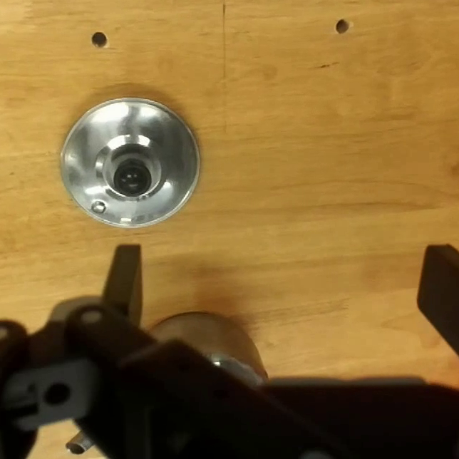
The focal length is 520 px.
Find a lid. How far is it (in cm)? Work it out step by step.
Position in the image: (164, 152)
Edges: (60, 162), (199, 162)
Size in the image = 199 - 60 = 139 px
Real size ≈ 9.4 cm
Distance = focal length * real size / size in the image = 520 * 9.4 / 139 = 35.2 cm
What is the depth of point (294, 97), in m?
0.360
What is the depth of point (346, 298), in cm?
44.5
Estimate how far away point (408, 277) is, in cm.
44.4
